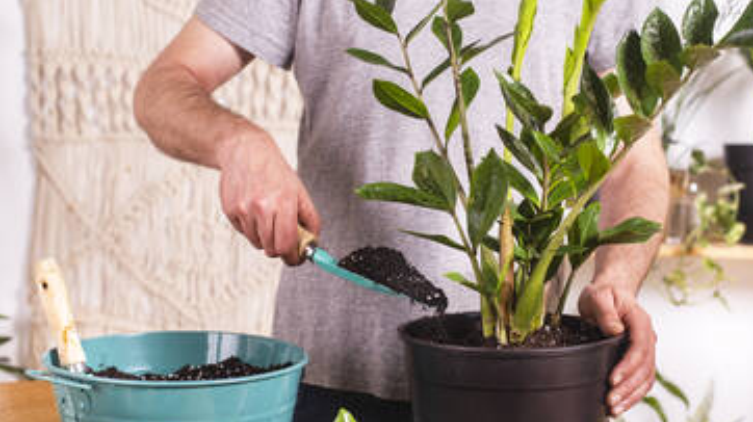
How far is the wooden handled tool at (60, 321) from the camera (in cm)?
104.7
